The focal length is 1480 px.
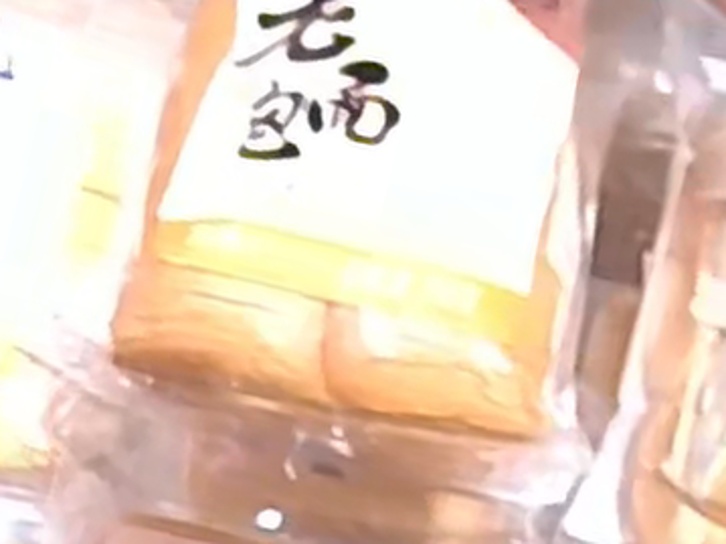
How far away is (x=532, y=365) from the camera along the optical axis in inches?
17.32

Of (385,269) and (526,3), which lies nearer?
(385,269)

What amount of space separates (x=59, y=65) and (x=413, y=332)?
233 mm

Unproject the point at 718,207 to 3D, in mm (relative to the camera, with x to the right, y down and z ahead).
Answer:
(117, -21, 487)

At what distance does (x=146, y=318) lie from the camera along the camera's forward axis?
44.5 centimetres

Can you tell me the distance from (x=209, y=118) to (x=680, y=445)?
0.18 meters

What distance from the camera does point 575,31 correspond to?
0.49 metres

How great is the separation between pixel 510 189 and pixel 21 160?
0.22 metres

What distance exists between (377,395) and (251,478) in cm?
11.6

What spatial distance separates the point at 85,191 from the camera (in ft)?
1.90

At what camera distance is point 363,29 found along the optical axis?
463mm

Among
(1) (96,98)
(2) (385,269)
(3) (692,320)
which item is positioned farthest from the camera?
(1) (96,98)

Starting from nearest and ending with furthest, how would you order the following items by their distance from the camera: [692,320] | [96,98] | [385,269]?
[385,269]
[692,320]
[96,98]

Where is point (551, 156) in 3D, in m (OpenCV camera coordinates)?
(0.058, -0.036, 0.460)

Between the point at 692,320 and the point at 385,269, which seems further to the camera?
the point at 692,320

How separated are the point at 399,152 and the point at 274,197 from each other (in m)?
0.04

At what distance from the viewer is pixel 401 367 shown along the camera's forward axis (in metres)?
0.43

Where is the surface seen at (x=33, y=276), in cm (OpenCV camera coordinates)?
(-12.8, 0.2, 57.8)

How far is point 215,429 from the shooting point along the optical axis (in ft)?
1.86

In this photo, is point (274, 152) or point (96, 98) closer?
point (274, 152)

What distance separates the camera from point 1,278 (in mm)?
577

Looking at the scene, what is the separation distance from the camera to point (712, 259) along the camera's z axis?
478mm

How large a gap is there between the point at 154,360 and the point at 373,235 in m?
0.08
